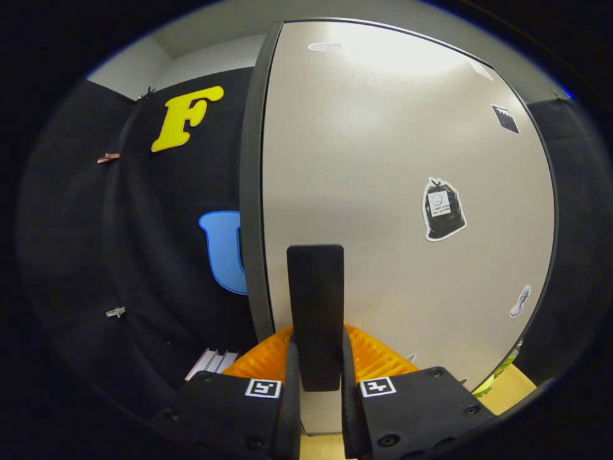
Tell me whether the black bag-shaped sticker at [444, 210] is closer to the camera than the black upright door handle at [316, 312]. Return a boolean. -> False
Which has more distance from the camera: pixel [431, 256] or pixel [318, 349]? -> pixel [431, 256]
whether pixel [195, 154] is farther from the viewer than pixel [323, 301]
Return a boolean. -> True
